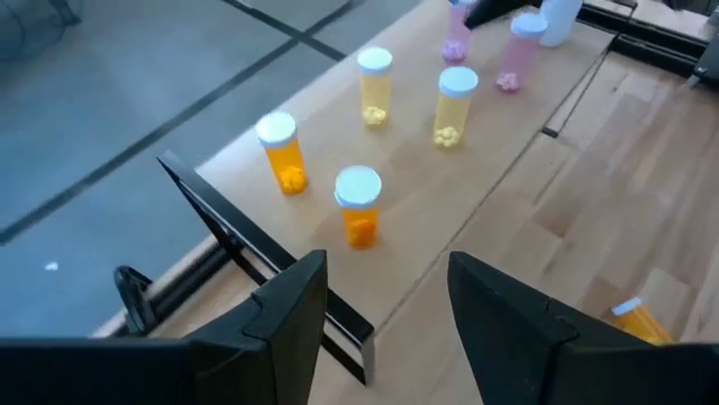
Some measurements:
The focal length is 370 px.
**If the camera photo were rotated 180 degrees, which side of the yellow bottle at pixel (275, 128) would the pink bottle at pixel (528, 23) appear on: right or left?**
Left.

**After releasing the yellow bottle at pixel (275, 128), which way in the camera image should the wrist move to get to the pink bottle at pixel (528, 23), right or left?**
Right.

